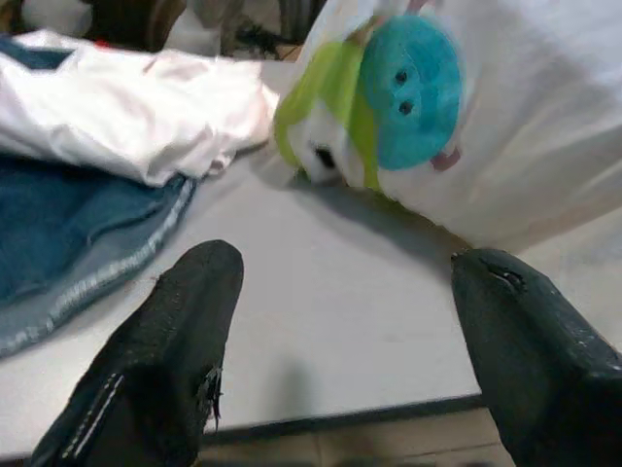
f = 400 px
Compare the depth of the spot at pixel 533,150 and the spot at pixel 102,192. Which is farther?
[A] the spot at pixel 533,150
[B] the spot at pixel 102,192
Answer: [B]
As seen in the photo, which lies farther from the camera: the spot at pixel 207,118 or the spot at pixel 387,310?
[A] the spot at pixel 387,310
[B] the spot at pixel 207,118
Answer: [B]
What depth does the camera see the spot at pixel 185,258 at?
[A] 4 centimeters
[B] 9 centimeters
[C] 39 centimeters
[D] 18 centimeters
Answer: [B]
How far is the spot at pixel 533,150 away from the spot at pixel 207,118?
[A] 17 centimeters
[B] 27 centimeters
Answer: [B]
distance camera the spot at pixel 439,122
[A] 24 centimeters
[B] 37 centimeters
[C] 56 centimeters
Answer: [A]
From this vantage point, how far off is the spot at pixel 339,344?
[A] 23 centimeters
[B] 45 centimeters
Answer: [A]
